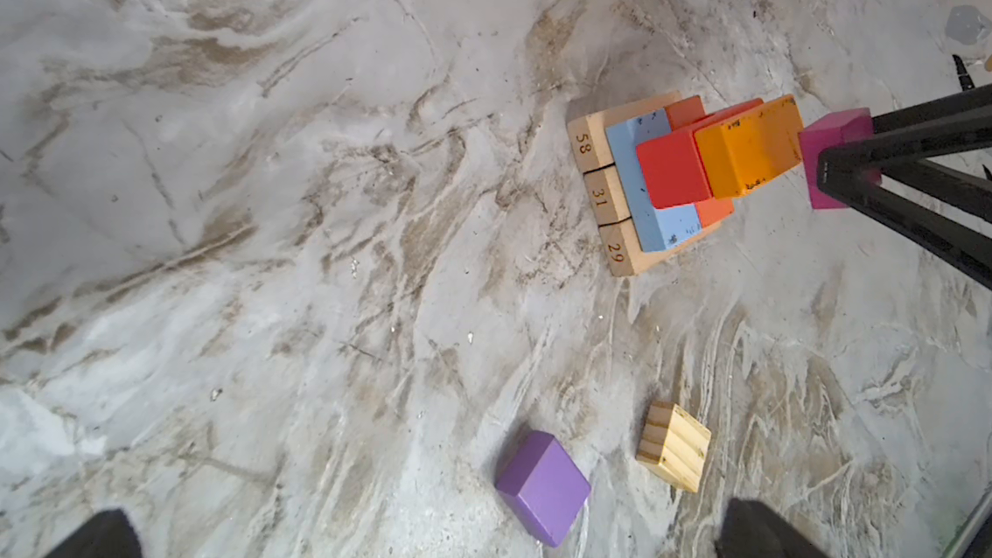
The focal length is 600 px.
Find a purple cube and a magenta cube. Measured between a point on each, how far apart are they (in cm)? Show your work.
Purple cube: at (545, 485), depth ≈ 24.4 cm
Magenta cube: at (848, 125), depth ≈ 22.4 cm
Offset in the image plane ≈ 17.5 cm
Depth offset = 24.4 - 22.4 = 2.0 cm
Straight-line distance = sqrt(offset in the image plane^2 + depth offset^2) = sqrt(17.5^2 + 2.0^2) = 17.6 cm
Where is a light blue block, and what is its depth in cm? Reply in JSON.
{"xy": [667, 227], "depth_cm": 28.2}
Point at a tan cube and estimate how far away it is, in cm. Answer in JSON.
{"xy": [674, 435], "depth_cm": 28.6}
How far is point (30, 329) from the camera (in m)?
0.178
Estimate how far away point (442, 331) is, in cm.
24.7
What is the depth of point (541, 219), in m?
0.282
